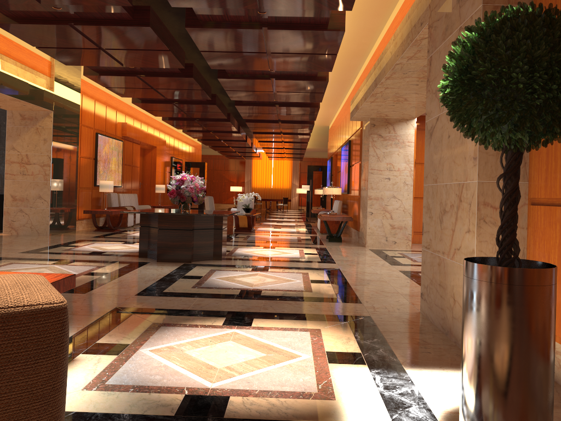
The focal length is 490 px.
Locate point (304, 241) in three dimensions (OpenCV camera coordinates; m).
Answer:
(0.56, 1.16, 11.15)

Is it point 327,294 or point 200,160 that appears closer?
point 327,294

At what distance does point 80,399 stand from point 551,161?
297 cm

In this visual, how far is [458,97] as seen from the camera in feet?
7.24

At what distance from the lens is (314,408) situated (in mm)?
2436

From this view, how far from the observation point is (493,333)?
82.4 inches

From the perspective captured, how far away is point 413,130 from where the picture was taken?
401 inches

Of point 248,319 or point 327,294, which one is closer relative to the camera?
point 248,319

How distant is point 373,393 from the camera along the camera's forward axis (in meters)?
2.63

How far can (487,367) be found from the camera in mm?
2106

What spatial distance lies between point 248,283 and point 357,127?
22.9ft

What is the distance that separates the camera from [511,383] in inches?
80.9

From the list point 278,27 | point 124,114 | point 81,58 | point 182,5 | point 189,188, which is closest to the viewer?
point 182,5

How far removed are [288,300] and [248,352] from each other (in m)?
1.66

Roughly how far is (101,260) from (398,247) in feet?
19.5

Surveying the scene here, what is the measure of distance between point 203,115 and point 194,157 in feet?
41.3

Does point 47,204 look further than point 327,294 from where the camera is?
Yes

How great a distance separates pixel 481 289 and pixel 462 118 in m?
0.80

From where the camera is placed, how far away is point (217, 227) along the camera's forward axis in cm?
763

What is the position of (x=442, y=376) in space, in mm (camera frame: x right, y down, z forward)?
(976, 1116, 2927)

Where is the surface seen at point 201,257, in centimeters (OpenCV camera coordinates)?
(-121, 103, 748)

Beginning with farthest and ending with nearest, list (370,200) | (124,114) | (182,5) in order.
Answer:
(124,114)
(370,200)
(182,5)

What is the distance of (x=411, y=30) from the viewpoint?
528 centimetres
